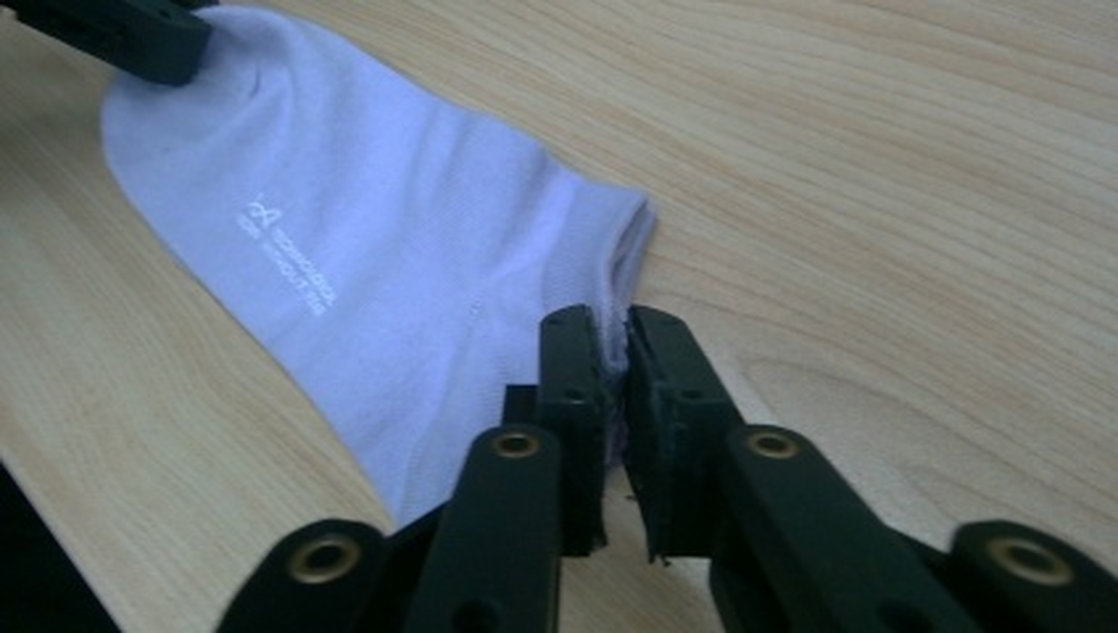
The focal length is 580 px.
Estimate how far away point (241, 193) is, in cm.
16.6
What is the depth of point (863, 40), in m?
0.164
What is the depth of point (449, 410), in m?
0.116
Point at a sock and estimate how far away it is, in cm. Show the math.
Pixel: (386, 230)
Opposite edges: (246, 328), (494, 119)
Apparent size = √((494 − 246)² + (328 − 119)²) = 324 px
Actual size ≈ 8.7 cm
Depth = focal length × actual size / apparent size = 580 × 8.7 / 324 = 15.6 cm
